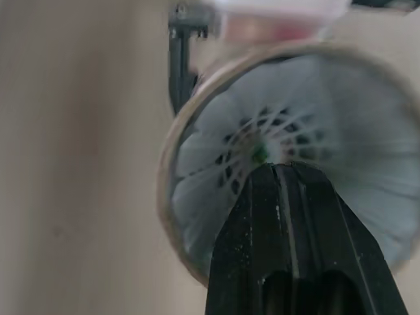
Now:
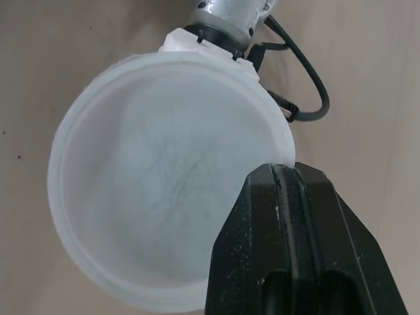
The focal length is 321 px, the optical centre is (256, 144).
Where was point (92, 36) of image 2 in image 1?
[85, 82]
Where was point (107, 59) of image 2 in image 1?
[109, 98]
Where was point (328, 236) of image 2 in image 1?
on the gripper
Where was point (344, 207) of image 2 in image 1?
on the gripper
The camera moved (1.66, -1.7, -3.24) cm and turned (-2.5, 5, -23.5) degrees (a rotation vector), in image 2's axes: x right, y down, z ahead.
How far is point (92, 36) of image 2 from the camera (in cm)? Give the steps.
In image 1: (85, 82)
Lens distortion: small
Without the rotation = (85, 82) rotated by (2.5, -5, 23.5) degrees = (90, -9)
Disparity in y = -9 - 36 = -45 px
Pixels from centre = -9 - 144 = -153 px
Depth = (focal length * move down - pixels from centre * move ahead) / disparity = (321 * (-1.7) - (-153) * (-3.24)) / (-45) = (-545.7 - 495.72) / (-45) = -1041.42 / (-45) = 23.1 cm
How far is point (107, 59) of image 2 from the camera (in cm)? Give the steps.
In image 1: (109, 98)
Lens distortion: small
Without the rotation = (109, 98) rotated by (2.5, -5, 23.5) degrees = (108, 18)
Disparity in y = 18 - 59 = -41 px
Pixels from centre = 18 - 144 = -126 px
Depth = (focal length * move down - pixels from centre * move ahead) / disparity = (321 * (-1.7) - (-126) * (-3.24)) / (-41) = (-545.7 - 408.24) / (-41) = -953.94 / (-41) = 23.3 cm
